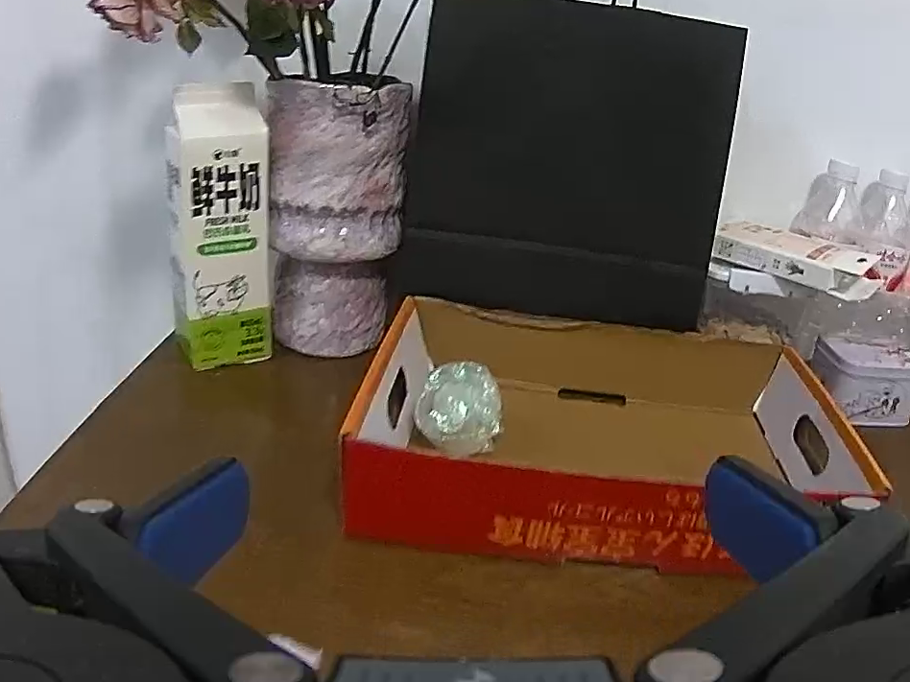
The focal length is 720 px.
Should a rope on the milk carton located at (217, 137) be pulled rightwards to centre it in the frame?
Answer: yes
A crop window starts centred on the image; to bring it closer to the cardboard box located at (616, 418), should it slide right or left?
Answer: right
